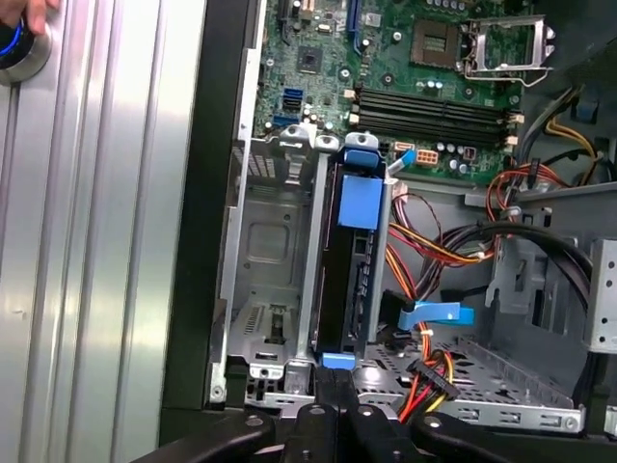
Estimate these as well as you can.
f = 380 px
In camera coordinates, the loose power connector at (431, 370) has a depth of 18.8 cm.
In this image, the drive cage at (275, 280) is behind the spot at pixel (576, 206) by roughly 8.4 cm.
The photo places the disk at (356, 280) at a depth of 20.4 cm.
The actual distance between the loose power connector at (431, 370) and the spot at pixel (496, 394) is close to 8.3 cm.
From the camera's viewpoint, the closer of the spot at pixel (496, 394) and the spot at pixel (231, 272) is the spot at pixel (231, 272).
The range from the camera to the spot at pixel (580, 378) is 22.8 cm.
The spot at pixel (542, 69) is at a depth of 32.7 cm.
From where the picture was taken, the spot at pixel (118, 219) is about 34.9 cm away.
